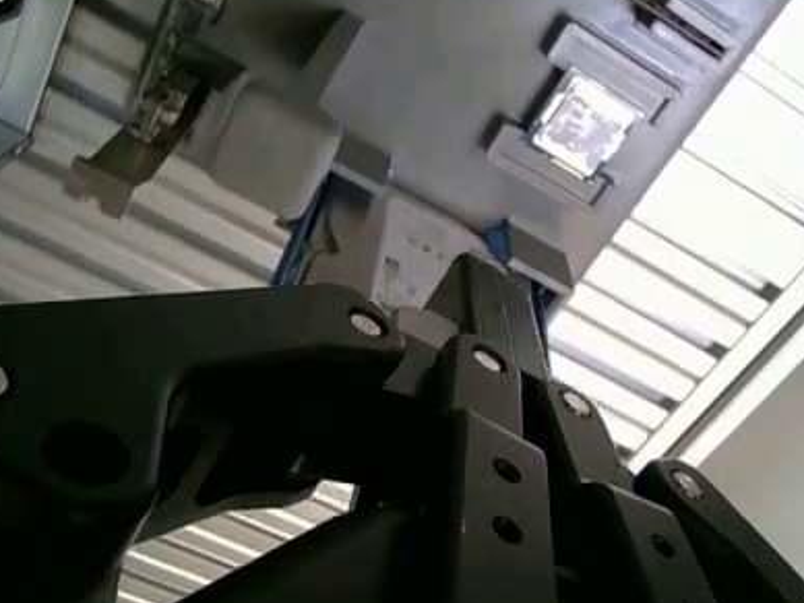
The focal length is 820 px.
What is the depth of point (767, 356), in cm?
42.1
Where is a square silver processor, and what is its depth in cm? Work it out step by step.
Pixel: (583, 127)
Edges: (559, 163), (608, 89)
Apparent span = sqrt((608 - 559)^2 + (163 - 89)^2) = 89 px
Real span ≈ 3.6 cm
Distance from the camera = focal length * real span / apparent span = 820 * 3.6 / 89 = 33.2 cm
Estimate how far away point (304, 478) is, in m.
0.106
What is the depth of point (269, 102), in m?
0.212
